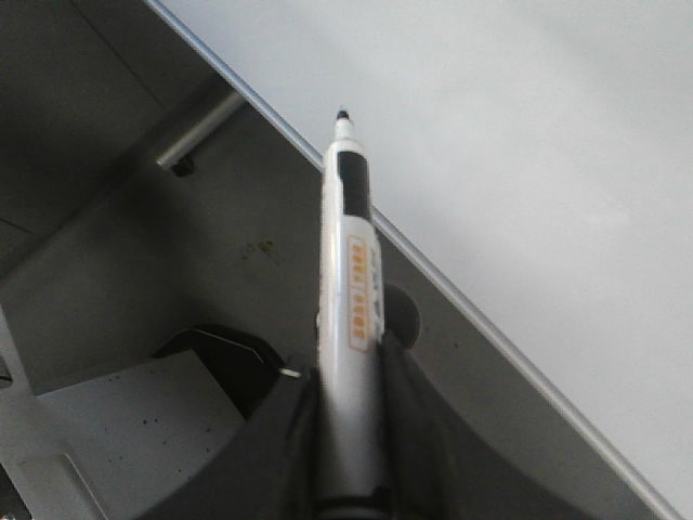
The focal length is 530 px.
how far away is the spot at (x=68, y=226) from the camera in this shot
Around 50.6 inches.

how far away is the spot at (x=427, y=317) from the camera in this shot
Around 44.2 inches.

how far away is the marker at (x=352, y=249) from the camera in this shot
Around 5.2 inches.

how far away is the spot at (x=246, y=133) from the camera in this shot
Around 51.2 inches.

